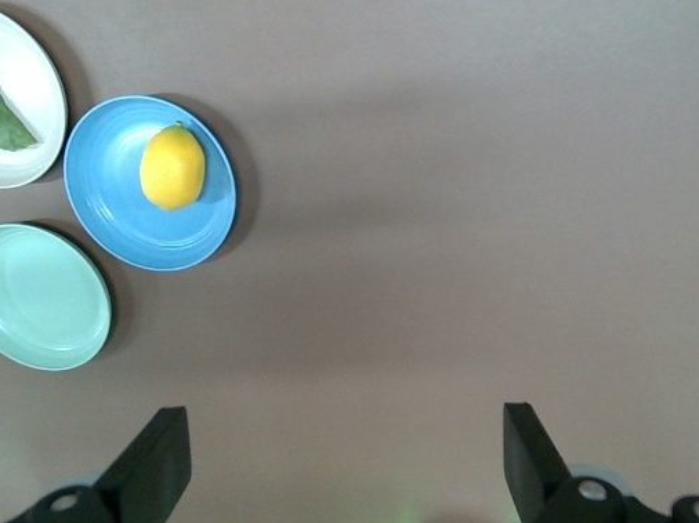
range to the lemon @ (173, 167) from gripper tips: 43.6 centimeters
